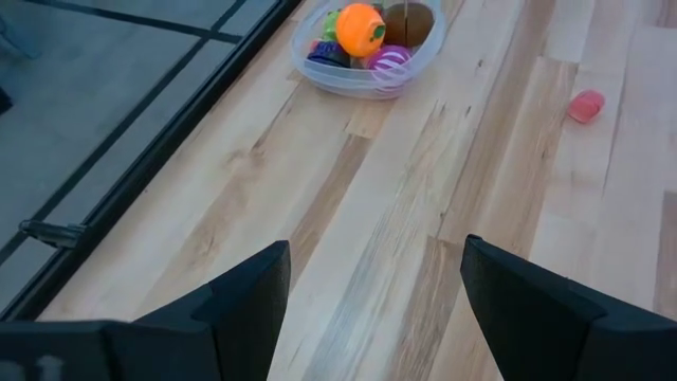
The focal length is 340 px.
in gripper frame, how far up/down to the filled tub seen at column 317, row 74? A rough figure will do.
You'd move 2in up.
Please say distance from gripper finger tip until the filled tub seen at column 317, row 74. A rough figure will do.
It's 13in.
